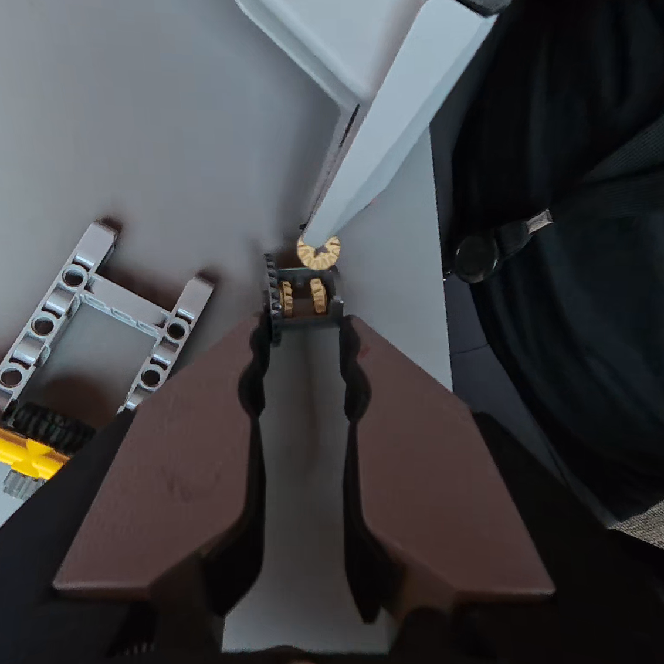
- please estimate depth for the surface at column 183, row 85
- 6.3 in.
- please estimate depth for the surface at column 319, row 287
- 5.9 in.
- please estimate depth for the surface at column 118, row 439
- 3.3 in.
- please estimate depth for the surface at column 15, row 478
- 5.0 in.
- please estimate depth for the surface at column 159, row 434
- 3.4 in.
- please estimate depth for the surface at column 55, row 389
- 5.3 in.
